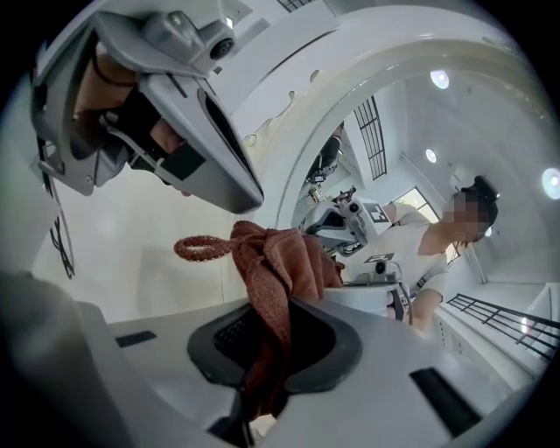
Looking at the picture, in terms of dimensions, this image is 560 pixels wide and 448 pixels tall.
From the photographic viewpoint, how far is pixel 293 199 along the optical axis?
0.181m

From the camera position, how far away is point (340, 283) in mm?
147

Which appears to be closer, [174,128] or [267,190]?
[174,128]

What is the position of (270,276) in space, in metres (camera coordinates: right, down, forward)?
(-0.007, 0.037, 0.094)

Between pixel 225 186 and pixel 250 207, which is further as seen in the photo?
pixel 250 207

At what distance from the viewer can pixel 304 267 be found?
115 millimetres

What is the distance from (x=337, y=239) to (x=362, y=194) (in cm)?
666.5

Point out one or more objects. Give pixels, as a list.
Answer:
- cloth (281, 262)

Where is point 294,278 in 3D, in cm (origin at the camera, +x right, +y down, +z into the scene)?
(1.2, 4.5, 10.9)

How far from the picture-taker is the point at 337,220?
0.765 feet

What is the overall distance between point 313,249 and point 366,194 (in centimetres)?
673.8

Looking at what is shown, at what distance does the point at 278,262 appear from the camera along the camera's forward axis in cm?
10.0

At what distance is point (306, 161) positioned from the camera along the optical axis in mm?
176

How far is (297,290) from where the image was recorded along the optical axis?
0.345ft

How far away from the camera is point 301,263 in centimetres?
11.5

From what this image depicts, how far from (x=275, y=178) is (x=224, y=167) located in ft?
0.357

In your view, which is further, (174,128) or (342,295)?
(342,295)

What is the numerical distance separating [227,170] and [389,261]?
22.5cm
